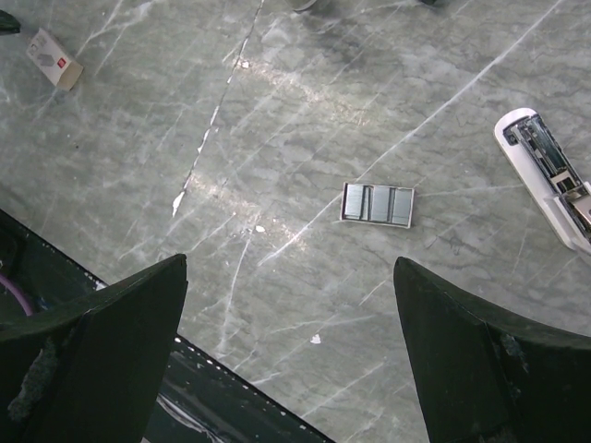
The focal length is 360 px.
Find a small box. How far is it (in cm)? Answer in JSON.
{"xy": [48, 54], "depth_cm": 35.9}
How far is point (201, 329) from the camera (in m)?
0.345
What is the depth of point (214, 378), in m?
0.342
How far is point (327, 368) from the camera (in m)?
0.311
